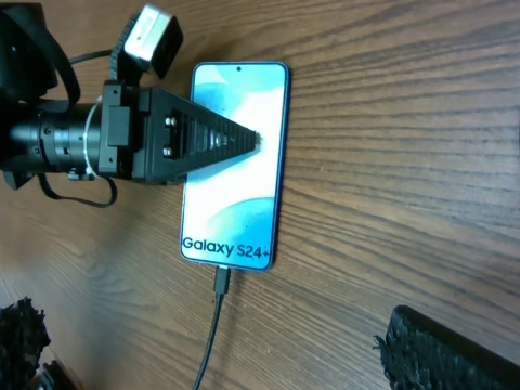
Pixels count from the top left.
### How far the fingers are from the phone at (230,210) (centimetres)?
19.0 centimetres

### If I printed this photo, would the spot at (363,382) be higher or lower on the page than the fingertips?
lower

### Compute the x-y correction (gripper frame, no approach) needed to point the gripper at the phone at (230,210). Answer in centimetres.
0.8 centimetres right, then 6.0 centimetres down

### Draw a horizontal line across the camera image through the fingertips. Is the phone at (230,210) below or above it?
above

